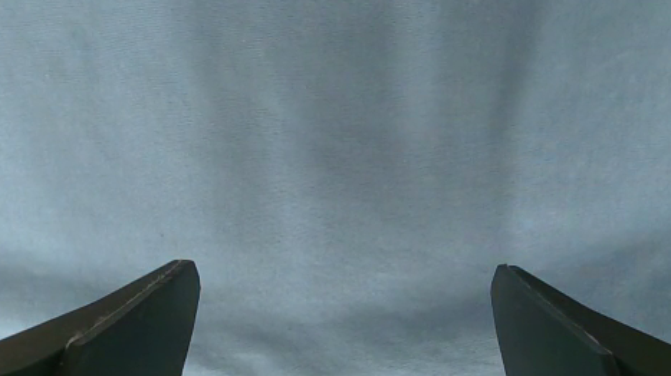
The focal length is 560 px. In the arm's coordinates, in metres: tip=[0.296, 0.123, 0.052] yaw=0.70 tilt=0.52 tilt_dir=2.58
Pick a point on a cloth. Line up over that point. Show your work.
Cloth: pixel (354, 124)
Where the gripper would land: (363, 219)
Error right in the image: about -0.003 m
Error up in the image: about 0.032 m
Image right, in the arm's axes = (cos(yaw), sin(yaw)) = (cos(0.70), sin(0.70)) = (0.765, 0.644)
Image up, in the arm's axes = (-sin(yaw), cos(yaw)) = (-0.644, 0.765)
Move = error right * image right + error up * image up = -0.003 * (0.765, 0.644) + 0.032 * (-0.644, 0.765) = (-0.023, 0.023) m
New position = tip + move = (0.296, 0.123) + (-0.023, 0.023) = (0.273, 0.146) m
Length of the move = sqrt((-0.023)^2 + 0.023^2) = 0.033 m
Lined up to begin with (within 0.02 m)? 0.033 >= 0.02, so no
